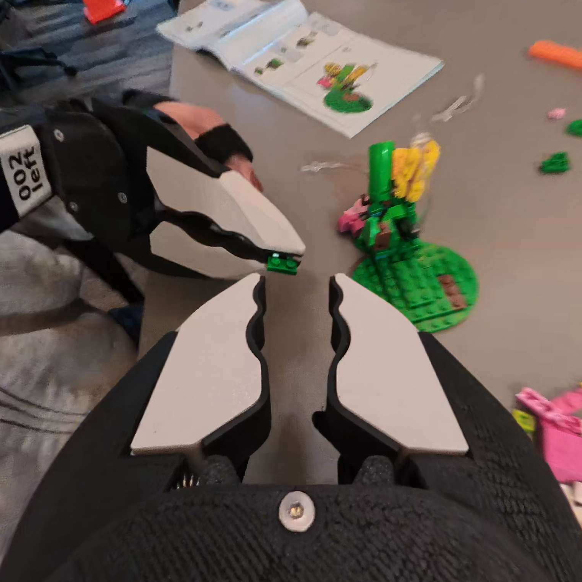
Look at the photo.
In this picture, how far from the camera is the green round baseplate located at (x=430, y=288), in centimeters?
18.9
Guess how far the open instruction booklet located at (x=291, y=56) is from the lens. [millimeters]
355
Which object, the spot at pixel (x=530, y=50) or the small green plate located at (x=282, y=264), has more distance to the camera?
spot at pixel (x=530, y=50)
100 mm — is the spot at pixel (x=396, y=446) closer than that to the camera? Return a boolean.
True
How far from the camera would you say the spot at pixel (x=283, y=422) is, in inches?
6.9
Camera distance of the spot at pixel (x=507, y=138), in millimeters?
242
